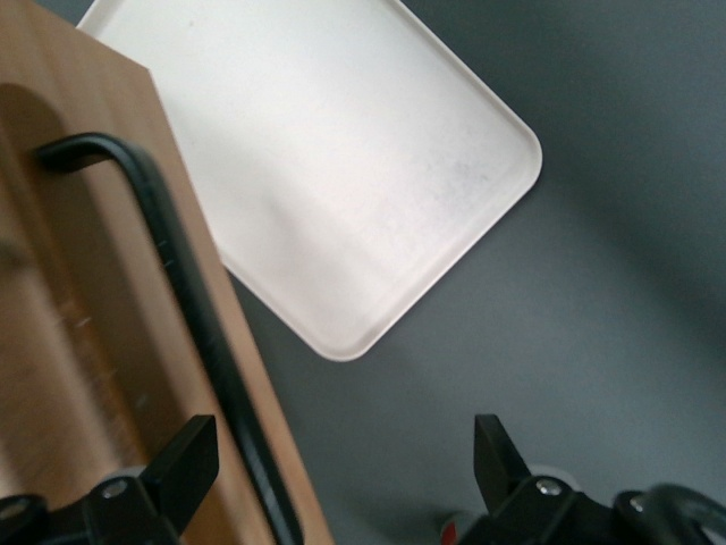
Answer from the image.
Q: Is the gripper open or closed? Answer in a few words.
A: It is open.
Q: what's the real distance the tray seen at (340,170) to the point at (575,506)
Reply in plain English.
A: The estimated distance from the point at (575,506) to the tray seen at (340,170) is 33.9 centimeters.
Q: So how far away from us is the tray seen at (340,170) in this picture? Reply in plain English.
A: From the viewpoint of this photo, the tray seen at (340,170) is 39.2 centimeters away.
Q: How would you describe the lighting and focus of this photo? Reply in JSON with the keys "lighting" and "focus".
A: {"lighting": "dim and uneven, with soft shadows", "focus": "slightly soft"}
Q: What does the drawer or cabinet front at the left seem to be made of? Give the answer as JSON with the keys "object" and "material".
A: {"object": "drawer or cabinet front", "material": "wood or wood-look board"}
